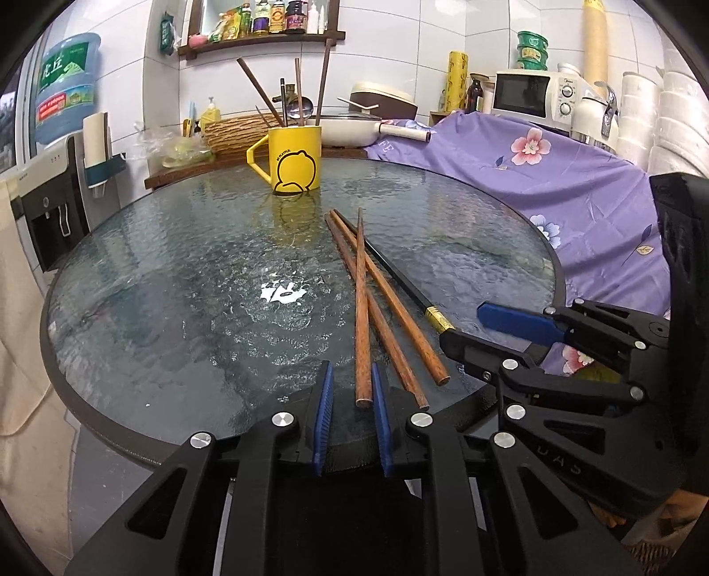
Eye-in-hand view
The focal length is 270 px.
Operator: Estimate the distance from the camera to the surface at (579,316). Answer in mm. Tell me briefly.
Robot: It's 112 mm away.
Operator: Compute the depth of the surface at (549,196) in camera coordinates. Answer in mm. Tell me briefly.
Robot: The depth is 573 mm.
Operator: What is the distance between the yellow mug @ (294,160) and the purple floral cloth @ (576,186), measured point to point? Answer in mm. Tell me briefly.
Robot: Close to 713 mm.
